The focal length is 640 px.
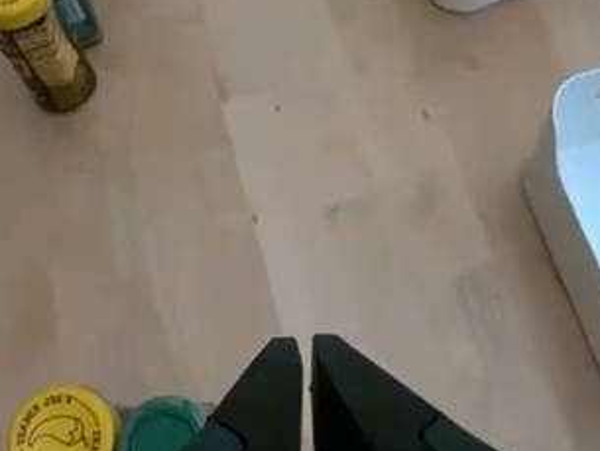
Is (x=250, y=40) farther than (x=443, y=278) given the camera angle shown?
Yes

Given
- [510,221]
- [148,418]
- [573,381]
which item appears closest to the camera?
[148,418]

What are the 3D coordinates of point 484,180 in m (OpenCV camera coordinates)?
(0.119, -0.029, 0.432)

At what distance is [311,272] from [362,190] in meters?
0.067

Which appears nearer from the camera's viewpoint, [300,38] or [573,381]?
[573,381]

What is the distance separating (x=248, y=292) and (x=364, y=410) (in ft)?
1.087

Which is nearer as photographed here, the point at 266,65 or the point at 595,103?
the point at 595,103

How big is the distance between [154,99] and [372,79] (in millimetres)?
157

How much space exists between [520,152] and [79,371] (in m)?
0.320

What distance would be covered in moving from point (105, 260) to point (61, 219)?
0.148ft

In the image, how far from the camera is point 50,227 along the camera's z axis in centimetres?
42.1

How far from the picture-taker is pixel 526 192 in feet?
1.381

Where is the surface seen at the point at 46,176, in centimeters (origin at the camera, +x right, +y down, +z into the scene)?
(-18.0, -3.5, 43.6)

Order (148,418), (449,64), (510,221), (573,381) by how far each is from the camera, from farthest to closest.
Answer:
(449,64) > (510,221) > (573,381) > (148,418)

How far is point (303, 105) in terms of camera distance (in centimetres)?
45.5

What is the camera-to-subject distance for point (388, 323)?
1.300 feet

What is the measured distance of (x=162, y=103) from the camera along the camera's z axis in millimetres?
457

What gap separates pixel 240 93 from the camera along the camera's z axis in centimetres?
45.9

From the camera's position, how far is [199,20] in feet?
1.590

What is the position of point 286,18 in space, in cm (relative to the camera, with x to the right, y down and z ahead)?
(-1.2, -15.4, 48.4)

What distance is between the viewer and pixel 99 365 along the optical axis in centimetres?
38.6

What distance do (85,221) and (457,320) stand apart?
0.250 metres

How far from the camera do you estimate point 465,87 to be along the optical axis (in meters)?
0.459
